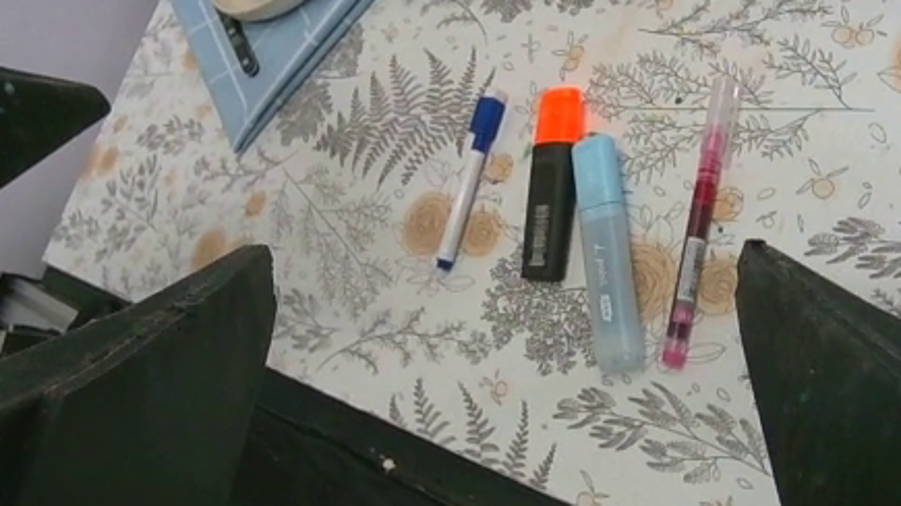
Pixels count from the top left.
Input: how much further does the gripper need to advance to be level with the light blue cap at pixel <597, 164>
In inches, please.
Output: Approx. 7.2 in
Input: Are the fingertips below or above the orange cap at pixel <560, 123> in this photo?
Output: Below
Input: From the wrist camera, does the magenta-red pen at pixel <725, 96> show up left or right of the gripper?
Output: Right
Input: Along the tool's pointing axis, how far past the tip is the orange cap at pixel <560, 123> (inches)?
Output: Approx. 8.6 in
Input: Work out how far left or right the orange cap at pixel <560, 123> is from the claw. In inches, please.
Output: Right by 1.0 in
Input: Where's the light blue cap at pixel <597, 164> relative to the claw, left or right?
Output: Right
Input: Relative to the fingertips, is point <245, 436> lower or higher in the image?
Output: Lower
